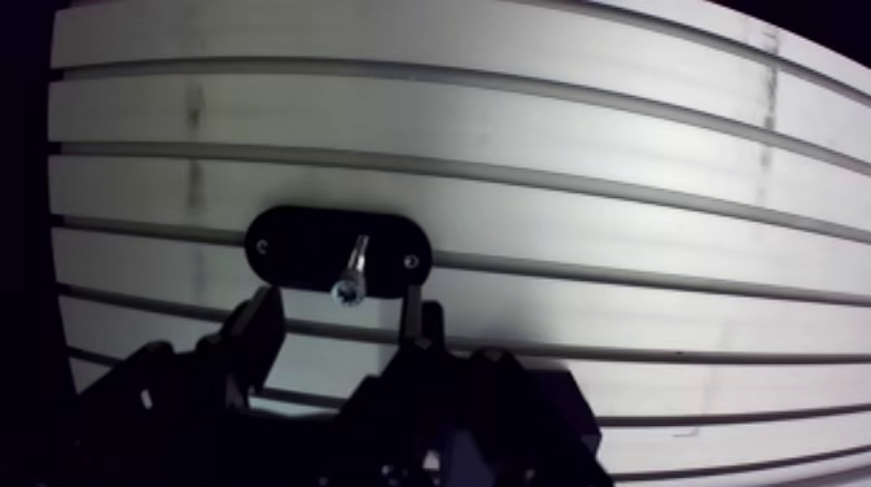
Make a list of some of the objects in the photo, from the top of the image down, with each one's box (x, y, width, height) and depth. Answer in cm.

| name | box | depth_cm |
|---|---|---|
| black oval plate | [245, 206, 187, 92] | 25.9 |
| silver metal bolt | [332, 236, 37, 71] | 22.7 |

